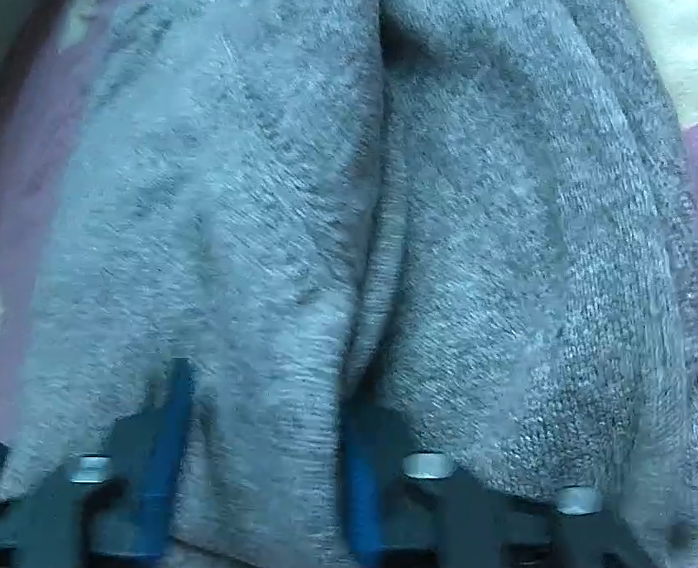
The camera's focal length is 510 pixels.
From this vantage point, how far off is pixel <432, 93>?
5.5 inches
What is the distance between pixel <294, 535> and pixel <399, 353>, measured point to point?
2.1 inches
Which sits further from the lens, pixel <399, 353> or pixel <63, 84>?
pixel <63, 84>
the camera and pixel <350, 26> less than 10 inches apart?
yes
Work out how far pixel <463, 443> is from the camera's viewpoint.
4.5 inches
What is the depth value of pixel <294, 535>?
4.1 inches
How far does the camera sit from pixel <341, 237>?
4.8 inches
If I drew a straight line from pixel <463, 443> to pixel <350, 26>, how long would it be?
4.4 inches
